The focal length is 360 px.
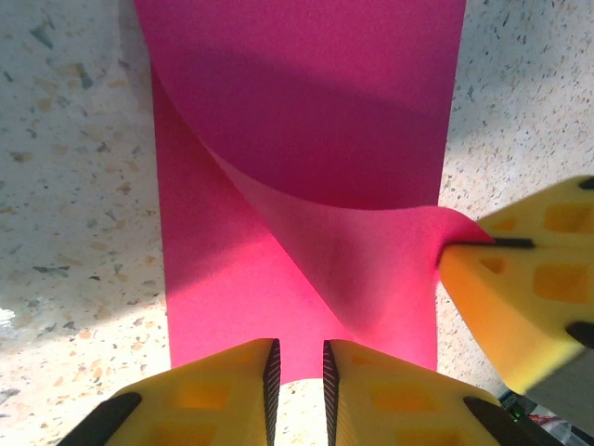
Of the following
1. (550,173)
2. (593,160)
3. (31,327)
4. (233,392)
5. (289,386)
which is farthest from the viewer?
(593,160)

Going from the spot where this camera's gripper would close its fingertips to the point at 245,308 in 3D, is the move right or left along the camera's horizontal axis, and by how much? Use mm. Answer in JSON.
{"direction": "left", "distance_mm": 18}

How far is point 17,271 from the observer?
0.258 feet

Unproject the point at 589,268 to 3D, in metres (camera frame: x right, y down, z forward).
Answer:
(0.065, 0.010, 0.079)

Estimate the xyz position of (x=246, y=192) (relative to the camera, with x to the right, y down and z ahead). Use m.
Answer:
(-0.014, -0.008, 0.099)

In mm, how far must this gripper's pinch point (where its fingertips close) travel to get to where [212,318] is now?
35

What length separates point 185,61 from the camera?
0.08 metres

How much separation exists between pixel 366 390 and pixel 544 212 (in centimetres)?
6.8

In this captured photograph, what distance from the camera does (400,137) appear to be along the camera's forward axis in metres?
0.13

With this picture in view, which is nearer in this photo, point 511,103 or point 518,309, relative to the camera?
point 518,309

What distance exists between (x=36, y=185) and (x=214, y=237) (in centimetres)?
4.3

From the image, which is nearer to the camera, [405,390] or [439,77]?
[405,390]

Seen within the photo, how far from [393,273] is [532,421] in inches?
14.03

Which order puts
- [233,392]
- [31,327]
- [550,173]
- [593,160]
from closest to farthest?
[233,392]
[31,327]
[550,173]
[593,160]

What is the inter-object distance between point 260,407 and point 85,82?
7.0cm

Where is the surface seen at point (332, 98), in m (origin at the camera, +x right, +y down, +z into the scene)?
(0.010, -0.036, 0.105)

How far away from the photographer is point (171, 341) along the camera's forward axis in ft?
0.36

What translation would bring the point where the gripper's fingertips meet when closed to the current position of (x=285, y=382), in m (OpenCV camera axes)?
(-0.006, 0.031, 0.054)

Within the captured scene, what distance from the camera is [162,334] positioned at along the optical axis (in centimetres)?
10.7

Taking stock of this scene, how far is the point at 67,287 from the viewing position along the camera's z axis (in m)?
0.09

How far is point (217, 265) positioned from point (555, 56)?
17.7 centimetres

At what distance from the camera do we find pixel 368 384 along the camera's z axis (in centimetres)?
6.6

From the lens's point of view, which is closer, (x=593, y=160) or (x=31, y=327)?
(x=31, y=327)

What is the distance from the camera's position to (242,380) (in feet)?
0.22

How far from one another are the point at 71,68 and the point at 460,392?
0.09 meters

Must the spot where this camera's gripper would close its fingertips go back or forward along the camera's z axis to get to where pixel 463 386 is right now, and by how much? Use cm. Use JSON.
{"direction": "back", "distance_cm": 2.9}

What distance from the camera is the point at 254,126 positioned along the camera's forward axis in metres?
0.10
